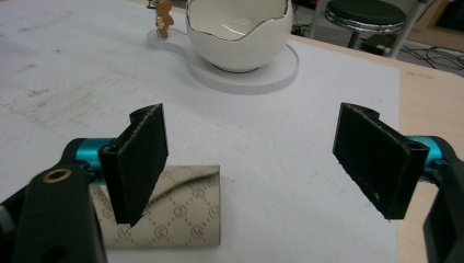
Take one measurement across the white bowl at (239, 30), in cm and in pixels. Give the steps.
True span ~ 12.0 cm
Edges: (188, 36), (288, 36)
Apparent span = 288 - 188 = 100 px
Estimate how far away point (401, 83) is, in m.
0.385
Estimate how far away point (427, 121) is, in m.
0.317
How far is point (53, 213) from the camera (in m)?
0.054
